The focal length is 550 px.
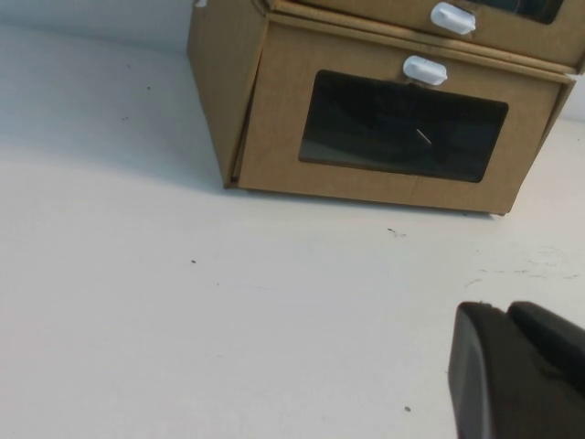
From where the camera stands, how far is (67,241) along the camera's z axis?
0.356 m

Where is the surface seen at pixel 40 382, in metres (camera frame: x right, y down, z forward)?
(-0.120, 0.075, 0.265)

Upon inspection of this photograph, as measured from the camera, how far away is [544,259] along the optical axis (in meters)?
0.473

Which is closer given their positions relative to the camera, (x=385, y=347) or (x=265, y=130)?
(x=385, y=347)

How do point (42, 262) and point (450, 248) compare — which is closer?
point (42, 262)

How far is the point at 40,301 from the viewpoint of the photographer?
30.9 centimetres

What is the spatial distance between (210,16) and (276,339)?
0.391m

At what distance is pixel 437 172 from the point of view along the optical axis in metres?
0.484

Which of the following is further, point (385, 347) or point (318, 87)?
point (318, 87)

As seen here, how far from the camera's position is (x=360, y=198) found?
481mm

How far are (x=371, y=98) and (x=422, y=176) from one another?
90 mm

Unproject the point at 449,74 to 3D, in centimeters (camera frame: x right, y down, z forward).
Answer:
(12.1, -11.8, 43.7)

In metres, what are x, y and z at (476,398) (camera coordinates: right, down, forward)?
(0.032, 0.031, 0.099)

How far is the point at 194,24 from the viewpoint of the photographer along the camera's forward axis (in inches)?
26.66

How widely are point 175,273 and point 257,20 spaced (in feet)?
0.628

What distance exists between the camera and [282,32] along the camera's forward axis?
394 millimetres

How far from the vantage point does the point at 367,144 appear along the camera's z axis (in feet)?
1.496

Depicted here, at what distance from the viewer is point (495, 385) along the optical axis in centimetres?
8.5

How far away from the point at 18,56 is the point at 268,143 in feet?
1.104

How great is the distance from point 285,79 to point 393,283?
169mm

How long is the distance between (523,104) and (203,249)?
0.956ft
